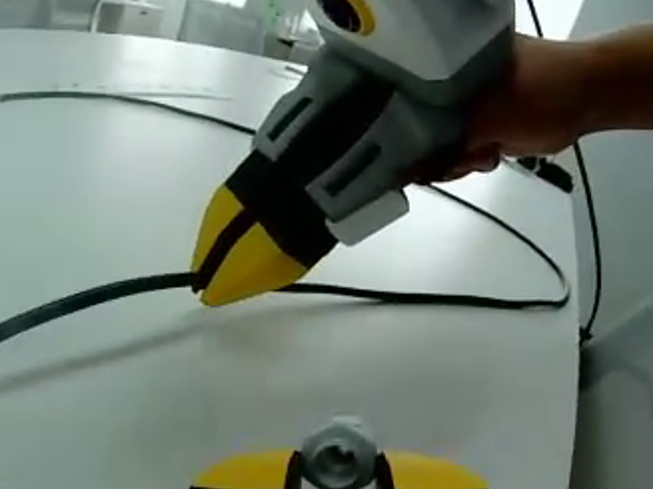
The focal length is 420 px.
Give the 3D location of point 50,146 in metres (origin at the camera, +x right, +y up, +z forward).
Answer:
(-0.224, 0.082, 0.285)

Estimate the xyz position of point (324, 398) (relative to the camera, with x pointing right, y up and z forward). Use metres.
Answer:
(-0.001, -0.069, 0.181)

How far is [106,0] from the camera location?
107.15 inches

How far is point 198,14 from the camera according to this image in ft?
5.805

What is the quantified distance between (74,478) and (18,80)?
50.7cm

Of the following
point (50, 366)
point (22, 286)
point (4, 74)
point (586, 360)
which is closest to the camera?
point (50, 366)

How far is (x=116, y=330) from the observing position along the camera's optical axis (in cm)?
16.8

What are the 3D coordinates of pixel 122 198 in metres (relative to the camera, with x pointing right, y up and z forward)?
(-0.138, 0.032, 0.262)

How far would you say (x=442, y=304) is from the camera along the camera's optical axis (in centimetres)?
30.1

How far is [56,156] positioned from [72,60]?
1.353 feet

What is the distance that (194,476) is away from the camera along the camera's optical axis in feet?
0.409

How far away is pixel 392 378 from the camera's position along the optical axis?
0.688 feet

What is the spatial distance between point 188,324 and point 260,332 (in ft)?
0.119

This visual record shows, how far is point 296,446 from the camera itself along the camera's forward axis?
0.153 metres

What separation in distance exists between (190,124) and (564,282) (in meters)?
0.483

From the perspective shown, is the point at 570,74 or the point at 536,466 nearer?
the point at 570,74

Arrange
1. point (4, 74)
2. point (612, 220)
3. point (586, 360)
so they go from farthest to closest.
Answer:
point (612, 220) → point (4, 74) → point (586, 360)

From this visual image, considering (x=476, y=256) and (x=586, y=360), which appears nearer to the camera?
(x=586, y=360)

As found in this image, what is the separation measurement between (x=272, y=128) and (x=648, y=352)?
1.153ft

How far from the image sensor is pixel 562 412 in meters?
0.232

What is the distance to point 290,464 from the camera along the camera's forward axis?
101 millimetres

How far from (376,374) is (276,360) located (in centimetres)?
5.3

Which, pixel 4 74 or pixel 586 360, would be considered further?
pixel 4 74
